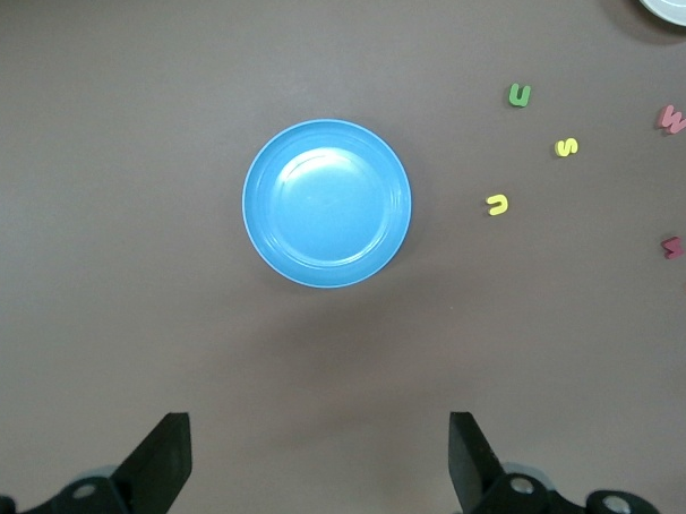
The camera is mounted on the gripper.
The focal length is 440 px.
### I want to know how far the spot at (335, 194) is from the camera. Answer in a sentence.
It's 52.9 cm away.

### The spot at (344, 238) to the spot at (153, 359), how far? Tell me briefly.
Looks like 29.4 cm.

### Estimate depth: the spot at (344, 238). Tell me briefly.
About 54.0 cm from the camera.

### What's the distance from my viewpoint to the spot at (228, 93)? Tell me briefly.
50.7 cm or so.

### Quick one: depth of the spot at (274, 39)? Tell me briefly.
Depth: 49.7 cm.

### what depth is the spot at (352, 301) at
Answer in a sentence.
The depth is 56.2 cm.

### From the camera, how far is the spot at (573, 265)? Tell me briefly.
Around 56.2 cm.

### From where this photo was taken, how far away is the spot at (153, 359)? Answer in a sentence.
I'd estimate 56.9 cm.

